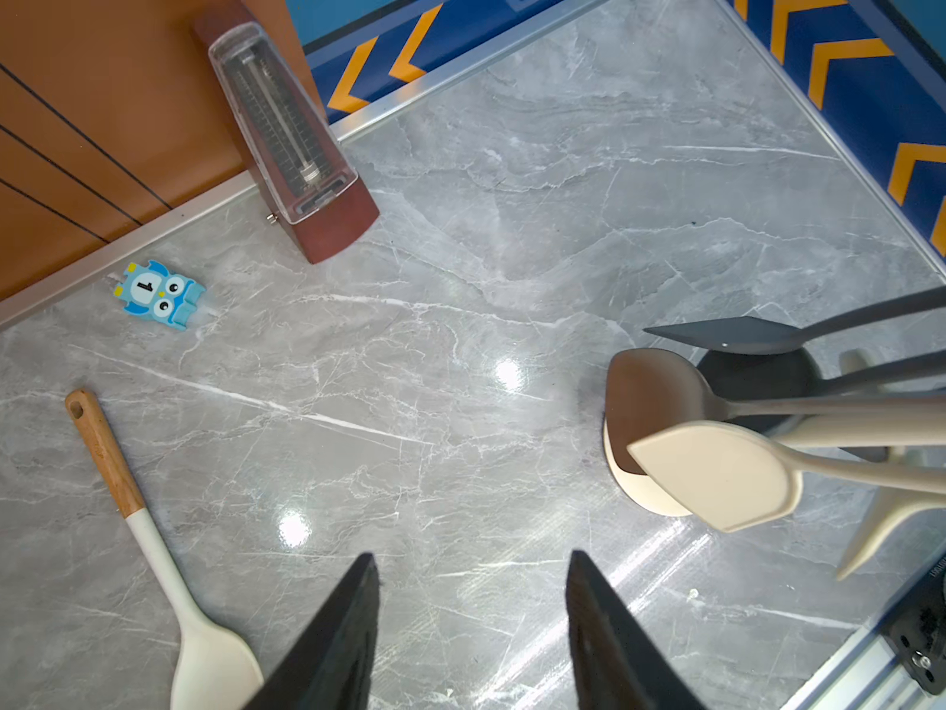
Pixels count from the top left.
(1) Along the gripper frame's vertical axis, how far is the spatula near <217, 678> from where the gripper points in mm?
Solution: down by 313 mm
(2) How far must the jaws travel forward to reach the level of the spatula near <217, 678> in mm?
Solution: 127 mm
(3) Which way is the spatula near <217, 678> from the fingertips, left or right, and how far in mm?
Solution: left by 227 mm
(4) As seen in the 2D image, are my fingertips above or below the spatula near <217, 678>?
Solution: above
